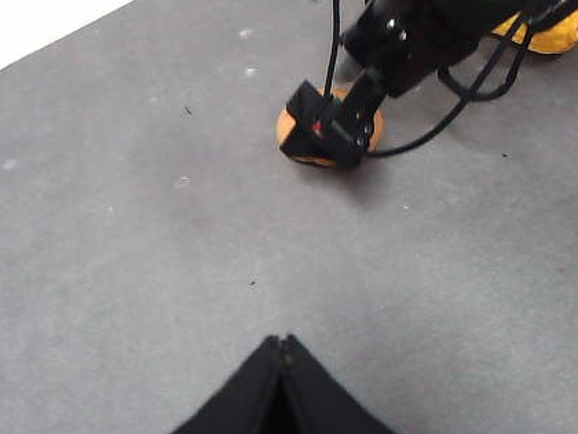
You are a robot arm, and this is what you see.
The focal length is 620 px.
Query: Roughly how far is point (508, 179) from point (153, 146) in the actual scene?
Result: 34.5 centimeters
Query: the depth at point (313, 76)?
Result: 61.5 centimeters
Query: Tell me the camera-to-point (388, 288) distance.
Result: 44.2 centimeters
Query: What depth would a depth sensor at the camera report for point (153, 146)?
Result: 63.1 centimeters
